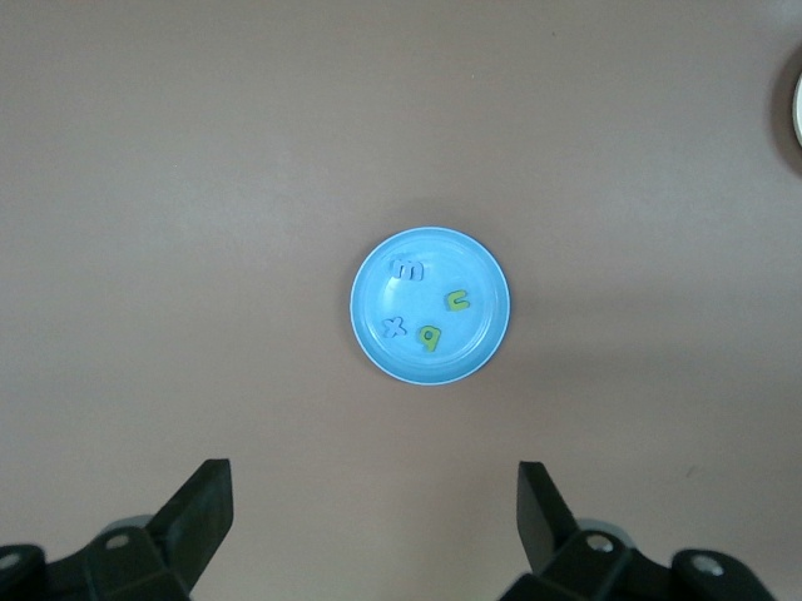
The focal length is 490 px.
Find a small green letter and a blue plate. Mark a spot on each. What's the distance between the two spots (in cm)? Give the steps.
Small green letter: at (430, 334), depth ≈ 63.2 cm
Blue plate: at (430, 293), depth ≈ 62.7 cm
Difference across the image ≈ 5.4 cm
Depth difference = 63.2 - 62.7 = 0.5 cm
Distance = sqrt(difference across the image^2 + depth difference^2) = sqrt(5.4^2 + 0.5^2) = 5.4 cm
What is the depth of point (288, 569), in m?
0.676
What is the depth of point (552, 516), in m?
0.117
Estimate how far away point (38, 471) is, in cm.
65.9
